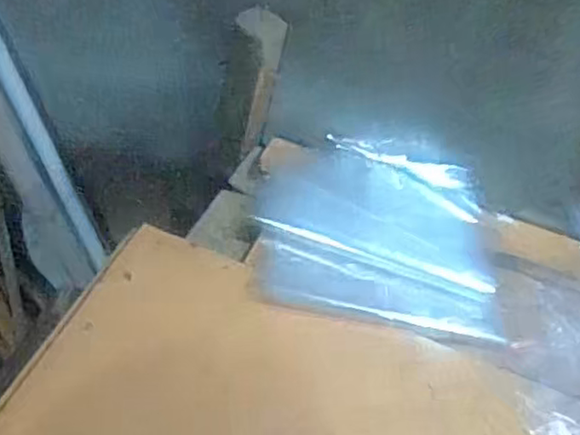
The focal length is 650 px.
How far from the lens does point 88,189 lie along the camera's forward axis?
103.9 centimetres

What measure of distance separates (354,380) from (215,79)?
1.262 ft

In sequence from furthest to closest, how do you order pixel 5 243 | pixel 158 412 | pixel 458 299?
pixel 5 243 > pixel 458 299 > pixel 158 412

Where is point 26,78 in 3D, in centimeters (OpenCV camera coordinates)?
(-39.1, -20.6, 94.6)

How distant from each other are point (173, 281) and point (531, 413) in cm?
35.5

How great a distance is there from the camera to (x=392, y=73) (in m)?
0.69

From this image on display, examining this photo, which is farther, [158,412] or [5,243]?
[5,243]

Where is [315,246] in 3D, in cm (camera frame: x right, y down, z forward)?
(2.7, 3.0, 68.0)

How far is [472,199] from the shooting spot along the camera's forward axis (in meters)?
0.74

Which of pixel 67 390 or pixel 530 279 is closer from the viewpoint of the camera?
pixel 67 390

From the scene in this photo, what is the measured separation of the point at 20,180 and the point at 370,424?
78.0 centimetres

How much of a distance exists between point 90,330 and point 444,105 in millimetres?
430

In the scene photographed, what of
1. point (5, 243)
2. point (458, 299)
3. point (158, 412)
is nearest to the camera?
point (158, 412)

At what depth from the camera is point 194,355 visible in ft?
1.96

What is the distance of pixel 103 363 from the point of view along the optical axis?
0.58 metres

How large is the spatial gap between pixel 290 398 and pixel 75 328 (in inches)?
8.33

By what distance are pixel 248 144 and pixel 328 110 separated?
0.367 feet

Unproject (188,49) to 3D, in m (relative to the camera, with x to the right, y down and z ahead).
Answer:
(-0.121, -0.199, 0.764)

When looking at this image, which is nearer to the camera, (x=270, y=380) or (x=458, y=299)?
(x=270, y=380)

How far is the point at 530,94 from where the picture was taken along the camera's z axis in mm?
635

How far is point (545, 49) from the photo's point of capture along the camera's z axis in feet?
1.94

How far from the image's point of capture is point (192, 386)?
576 millimetres

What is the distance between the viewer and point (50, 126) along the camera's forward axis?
3.265 feet
